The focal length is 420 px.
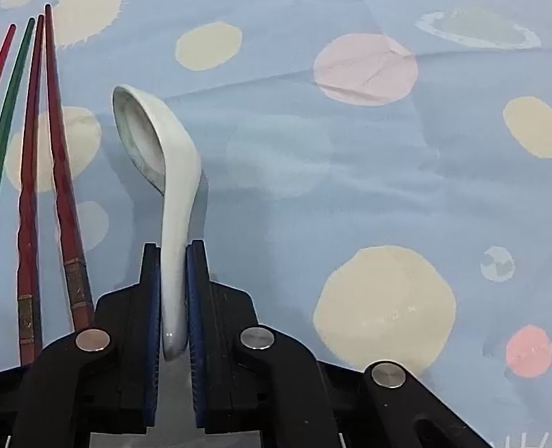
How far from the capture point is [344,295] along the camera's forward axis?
139mm

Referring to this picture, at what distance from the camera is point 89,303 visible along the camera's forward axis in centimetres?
13.9

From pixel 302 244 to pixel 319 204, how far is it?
17mm

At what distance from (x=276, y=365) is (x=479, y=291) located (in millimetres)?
94

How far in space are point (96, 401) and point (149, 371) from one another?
0.040ft

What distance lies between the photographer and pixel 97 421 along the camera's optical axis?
6.4 cm

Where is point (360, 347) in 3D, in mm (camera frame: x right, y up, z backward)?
(28, -40, -131)

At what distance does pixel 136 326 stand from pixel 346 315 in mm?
74

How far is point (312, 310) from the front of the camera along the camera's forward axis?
13.8 centimetres

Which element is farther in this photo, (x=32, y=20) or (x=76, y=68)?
(x=32, y=20)

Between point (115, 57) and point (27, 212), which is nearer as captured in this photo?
point (27, 212)

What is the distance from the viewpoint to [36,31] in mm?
217

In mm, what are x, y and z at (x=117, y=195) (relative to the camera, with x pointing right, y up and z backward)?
(-64, 11, -162)

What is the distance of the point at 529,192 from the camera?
5.85 inches

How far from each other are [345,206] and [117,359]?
0.101 metres

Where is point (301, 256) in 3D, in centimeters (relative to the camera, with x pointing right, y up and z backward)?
(0.9, -1.1, -14.6)

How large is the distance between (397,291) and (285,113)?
85 mm

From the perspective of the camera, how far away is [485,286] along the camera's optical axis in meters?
0.136

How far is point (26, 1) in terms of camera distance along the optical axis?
23.8cm

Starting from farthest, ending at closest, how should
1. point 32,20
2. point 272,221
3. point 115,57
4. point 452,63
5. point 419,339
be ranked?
point 32,20 → point 115,57 → point 452,63 → point 272,221 → point 419,339

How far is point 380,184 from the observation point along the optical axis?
0.155 meters

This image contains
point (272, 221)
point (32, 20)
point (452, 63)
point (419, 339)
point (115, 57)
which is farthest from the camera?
point (32, 20)
